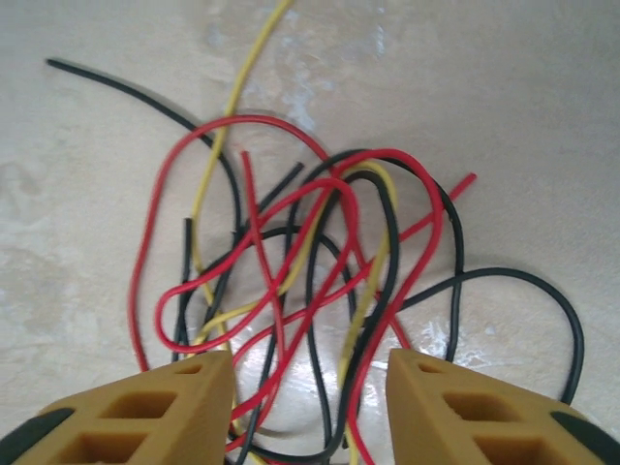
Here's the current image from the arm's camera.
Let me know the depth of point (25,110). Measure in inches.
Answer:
Depth: 7.3 inches.
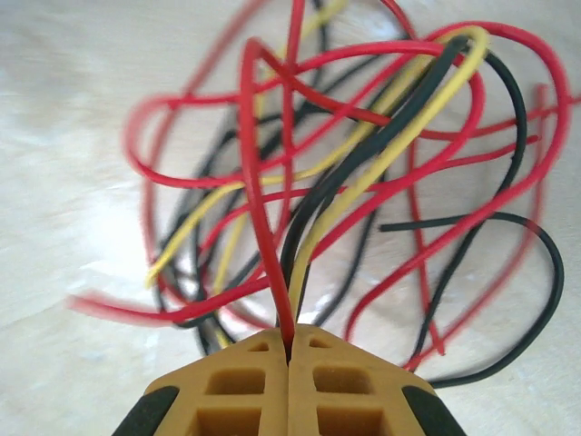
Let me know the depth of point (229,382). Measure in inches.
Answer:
Depth: 2.9 inches.
